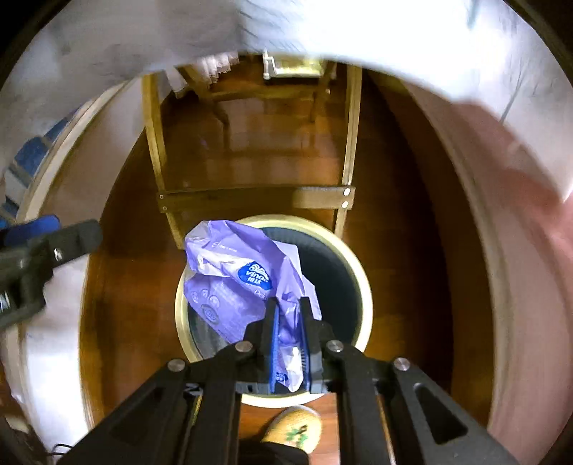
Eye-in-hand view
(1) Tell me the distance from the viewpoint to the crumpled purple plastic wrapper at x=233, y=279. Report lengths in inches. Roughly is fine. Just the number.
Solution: 5
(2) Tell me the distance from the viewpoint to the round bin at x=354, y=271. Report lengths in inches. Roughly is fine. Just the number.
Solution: 10
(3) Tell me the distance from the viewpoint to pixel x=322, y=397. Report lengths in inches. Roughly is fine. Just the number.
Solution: 16
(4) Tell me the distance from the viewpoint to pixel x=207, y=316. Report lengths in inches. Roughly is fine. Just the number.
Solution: 5
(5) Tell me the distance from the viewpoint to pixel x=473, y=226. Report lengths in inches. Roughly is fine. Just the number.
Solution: 12
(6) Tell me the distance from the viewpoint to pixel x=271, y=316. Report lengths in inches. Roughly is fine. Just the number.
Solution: 4
